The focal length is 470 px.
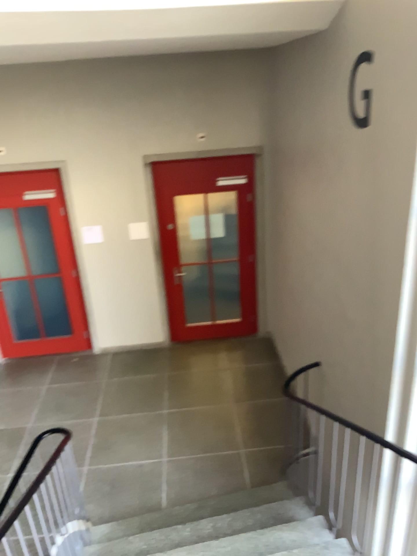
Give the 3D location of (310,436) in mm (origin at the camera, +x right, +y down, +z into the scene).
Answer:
(765, 1210, 3537)

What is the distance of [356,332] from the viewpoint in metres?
3.09

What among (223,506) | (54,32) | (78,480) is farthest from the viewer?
(78,480)

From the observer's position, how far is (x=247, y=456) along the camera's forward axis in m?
4.28

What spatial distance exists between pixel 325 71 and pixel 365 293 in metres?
1.53

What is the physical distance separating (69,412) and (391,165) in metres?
4.05

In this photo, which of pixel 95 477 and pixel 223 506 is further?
pixel 95 477

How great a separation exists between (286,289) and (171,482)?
2.20 meters

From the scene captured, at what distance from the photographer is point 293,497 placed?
371 cm

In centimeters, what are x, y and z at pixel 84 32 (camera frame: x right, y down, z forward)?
(-69, -136, 261)

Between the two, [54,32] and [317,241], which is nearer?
[54,32]

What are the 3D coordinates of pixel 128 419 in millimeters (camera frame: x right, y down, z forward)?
(-842, 1480, 4852)

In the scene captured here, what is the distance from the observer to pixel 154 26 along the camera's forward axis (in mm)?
2703

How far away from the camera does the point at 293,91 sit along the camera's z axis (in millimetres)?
4023

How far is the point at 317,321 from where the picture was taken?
3982 mm

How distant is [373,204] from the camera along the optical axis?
8.65 feet

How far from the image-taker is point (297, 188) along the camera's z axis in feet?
13.9

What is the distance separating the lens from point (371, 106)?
8.35ft

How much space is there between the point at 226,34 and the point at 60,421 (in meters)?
3.88

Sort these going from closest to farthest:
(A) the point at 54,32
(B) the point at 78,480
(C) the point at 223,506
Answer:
(A) the point at 54,32 → (C) the point at 223,506 → (B) the point at 78,480

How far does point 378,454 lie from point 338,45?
245 centimetres

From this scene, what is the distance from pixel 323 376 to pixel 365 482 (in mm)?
1148

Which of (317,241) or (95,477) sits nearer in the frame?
(317,241)
